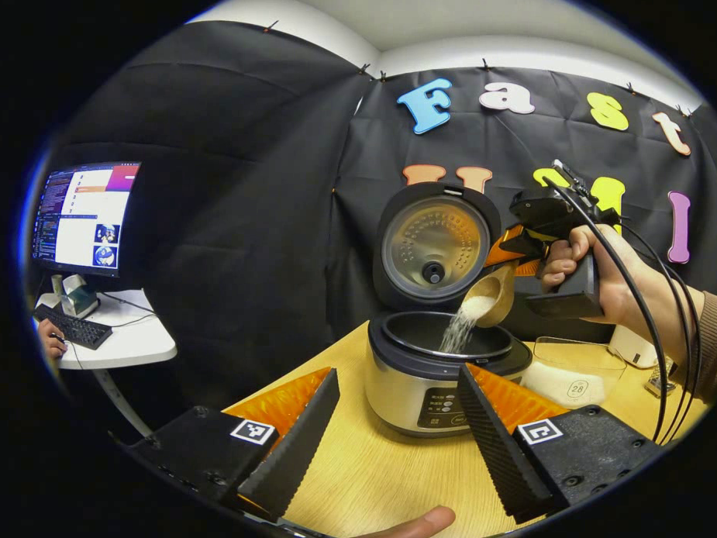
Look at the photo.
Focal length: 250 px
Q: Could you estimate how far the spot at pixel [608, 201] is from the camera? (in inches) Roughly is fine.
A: About 17in.
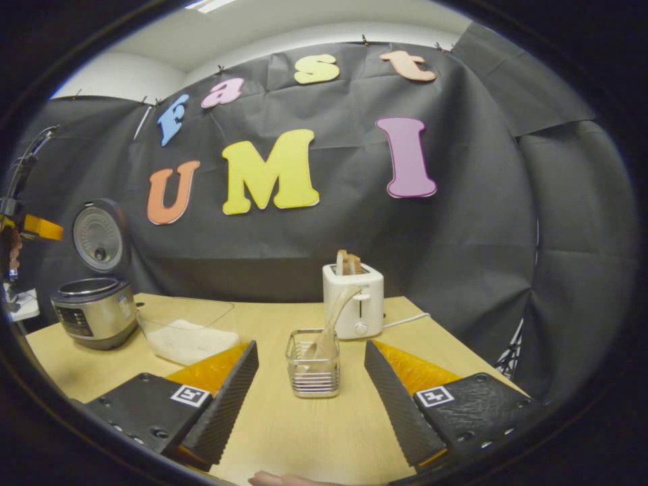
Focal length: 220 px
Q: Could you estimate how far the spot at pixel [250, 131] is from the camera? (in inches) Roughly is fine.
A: About 28in.
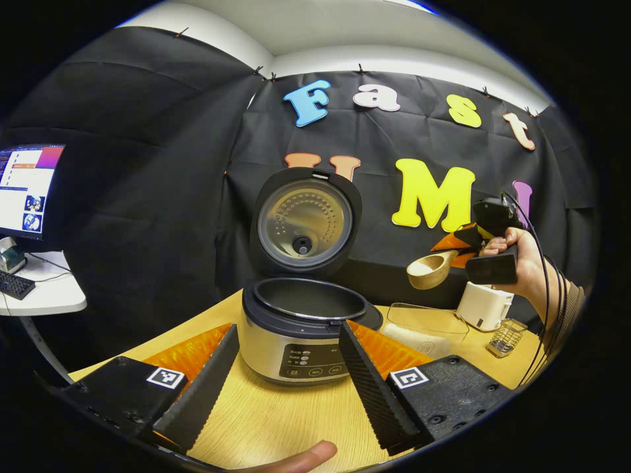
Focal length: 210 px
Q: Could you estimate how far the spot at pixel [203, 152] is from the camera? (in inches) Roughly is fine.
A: About 29in.
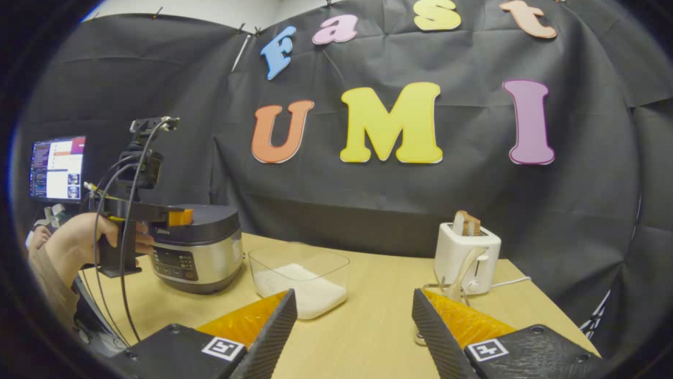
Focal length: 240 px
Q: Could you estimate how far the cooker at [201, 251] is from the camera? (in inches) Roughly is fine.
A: About 17in.
